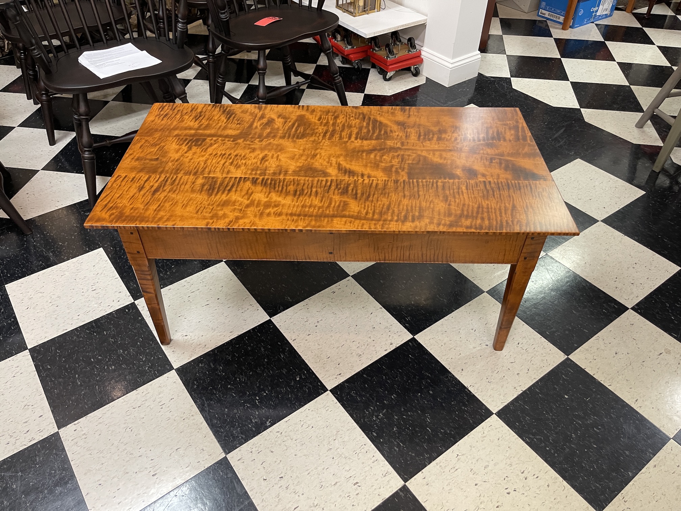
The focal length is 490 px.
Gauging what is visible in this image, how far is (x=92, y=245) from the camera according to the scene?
187 centimetres

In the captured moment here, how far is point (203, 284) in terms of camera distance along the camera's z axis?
1.73 m

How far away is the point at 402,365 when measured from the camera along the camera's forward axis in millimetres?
1479

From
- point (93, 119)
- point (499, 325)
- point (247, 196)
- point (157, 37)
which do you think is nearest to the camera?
point (247, 196)

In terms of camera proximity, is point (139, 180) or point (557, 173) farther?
point (557, 173)

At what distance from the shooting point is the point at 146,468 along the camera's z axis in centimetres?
124

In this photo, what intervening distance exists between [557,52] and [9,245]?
131 inches

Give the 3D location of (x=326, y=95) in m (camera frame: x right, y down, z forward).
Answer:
(-0.08, -0.92, 2.78)

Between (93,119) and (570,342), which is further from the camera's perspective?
(93,119)

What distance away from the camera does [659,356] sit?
1.51 m

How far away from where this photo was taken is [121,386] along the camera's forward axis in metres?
1.42

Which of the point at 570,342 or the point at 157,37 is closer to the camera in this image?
the point at 570,342

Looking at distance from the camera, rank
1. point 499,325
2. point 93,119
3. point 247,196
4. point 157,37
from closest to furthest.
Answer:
point 247,196 → point 499,325 → point 157,37 → point 93,119

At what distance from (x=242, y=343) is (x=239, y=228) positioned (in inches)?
21.1

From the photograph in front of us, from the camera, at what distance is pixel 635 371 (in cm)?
146

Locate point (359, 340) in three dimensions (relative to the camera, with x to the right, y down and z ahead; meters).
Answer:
(0.06, 0.27, 1.55)

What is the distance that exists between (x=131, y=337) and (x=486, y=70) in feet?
8.42

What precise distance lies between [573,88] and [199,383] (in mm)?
2671

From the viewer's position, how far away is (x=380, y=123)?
150 centimetres

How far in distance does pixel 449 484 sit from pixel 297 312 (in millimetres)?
703

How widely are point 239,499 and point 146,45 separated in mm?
1855

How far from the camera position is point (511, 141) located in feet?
4.68

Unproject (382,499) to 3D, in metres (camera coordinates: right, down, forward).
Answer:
(0.10, 0.59, 1.19)
